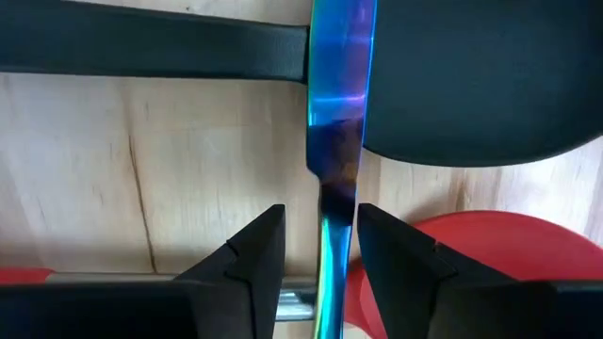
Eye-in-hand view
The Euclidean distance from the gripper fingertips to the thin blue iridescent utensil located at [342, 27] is 6.2 cm.
